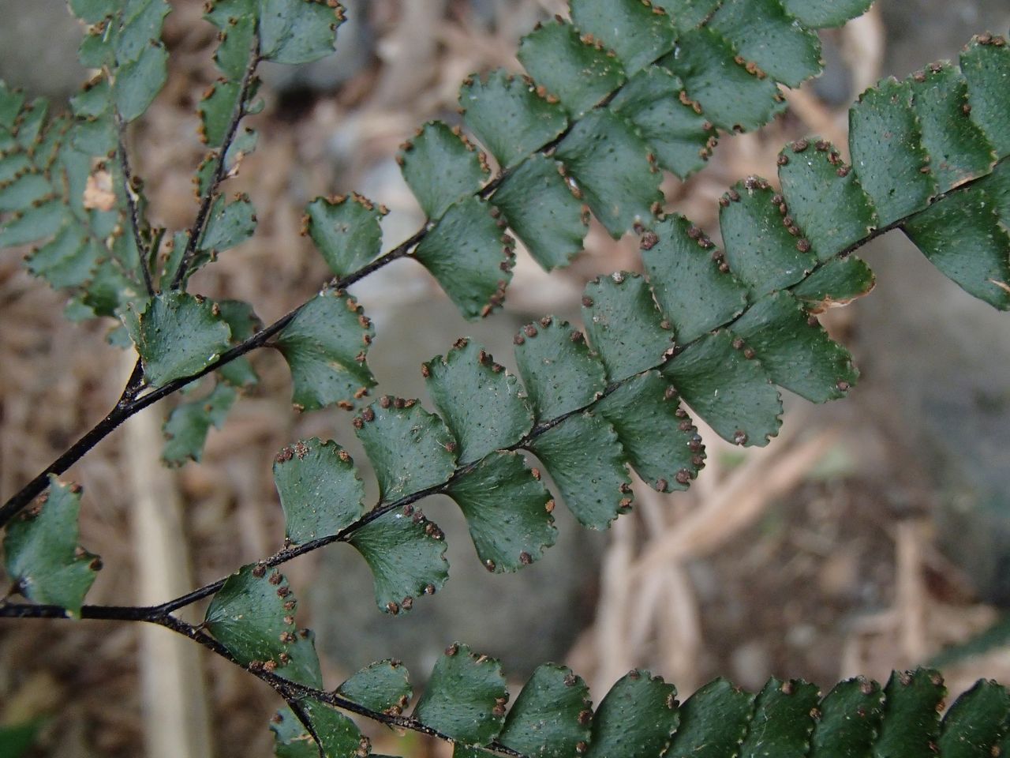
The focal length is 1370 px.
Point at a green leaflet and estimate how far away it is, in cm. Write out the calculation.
Location: (890, 151)
Endpoints: (877, 85), (903, 217)
Apparent size = sqrt((903 - 877)^2 + (217 - 85)^2) = 135 px
Physical size ≈ 1.3 cm
Distance = focal length * physical size / apparent size = 1370 * 1.3 / 135 = 13.2 cm
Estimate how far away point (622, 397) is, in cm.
13.6
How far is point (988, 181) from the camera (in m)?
0.130
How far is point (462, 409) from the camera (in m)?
0.137
